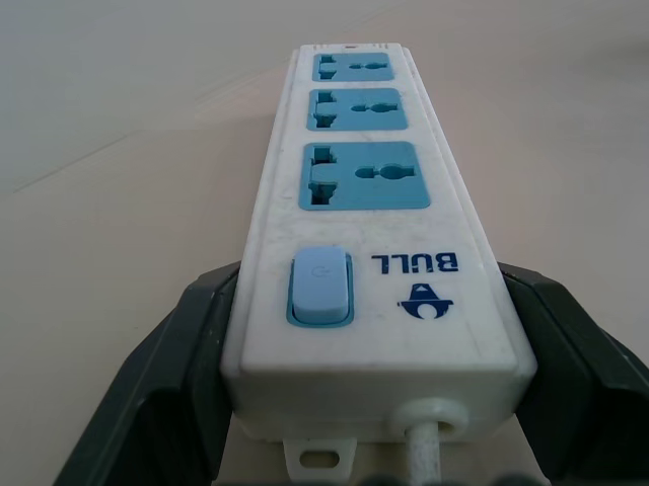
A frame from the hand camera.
Depth to the point at (276,143), please. [cm] -> That's 12.1 cm.
Compute the depth of the point at (464,196) in camera coordinates. [cm] -> Approximately 9.7 cm.
Which sits further from the lens, the point at (190,321) or the point at (293,64)? -> My answer is the point at (293,64).
Roughly how much farther back than the point at (250,323) is the point at (315,91) (cm)? -> 7.1 cm, approximately.
From this vantage point, how far off is the point at (303,81) (cm)? -> 15.0 cm.
